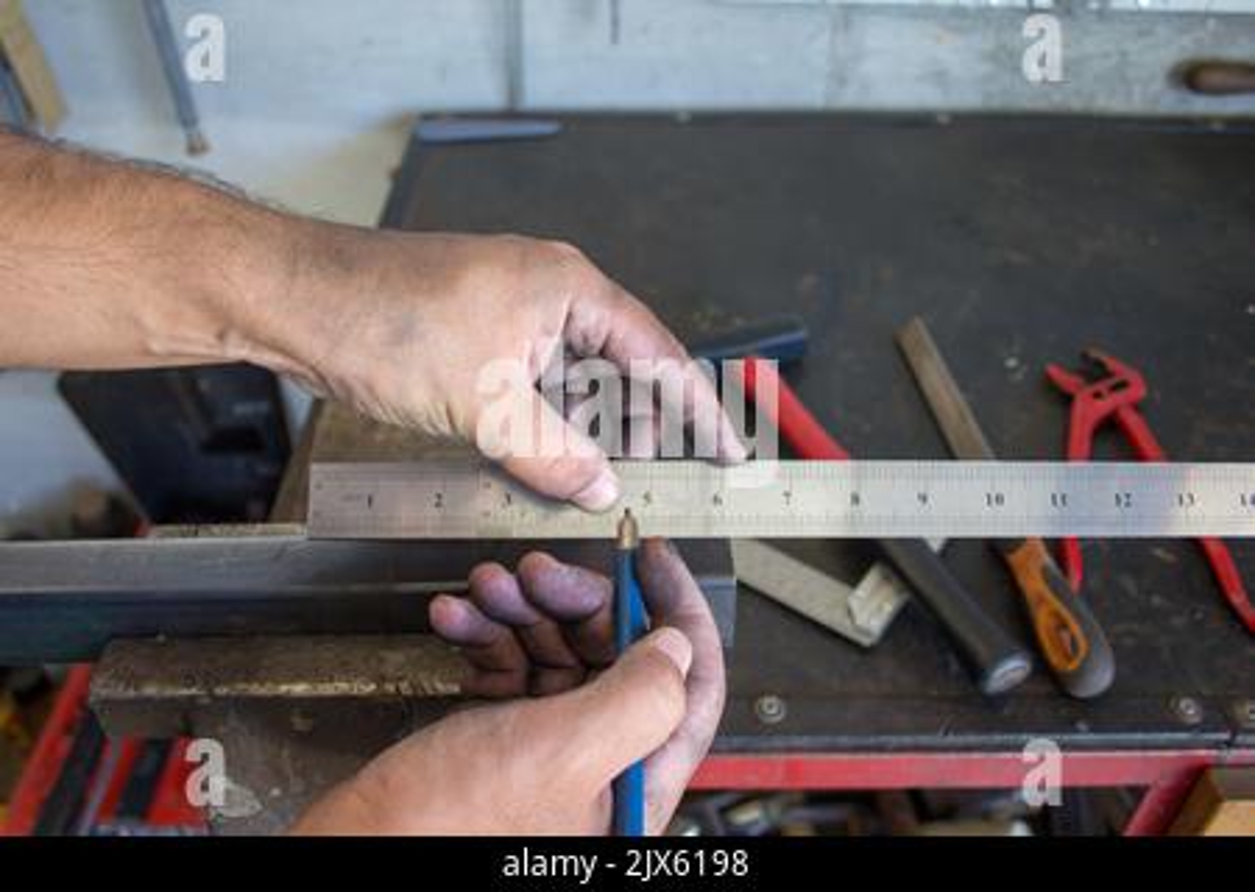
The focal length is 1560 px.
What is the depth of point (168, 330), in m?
0.733
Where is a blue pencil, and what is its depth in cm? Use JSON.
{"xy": [626, 639], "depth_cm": 67.9}
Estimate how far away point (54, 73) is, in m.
1.109
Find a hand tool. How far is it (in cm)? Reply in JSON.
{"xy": [1022, 556], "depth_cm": 81.1}
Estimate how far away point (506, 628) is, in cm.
72.1
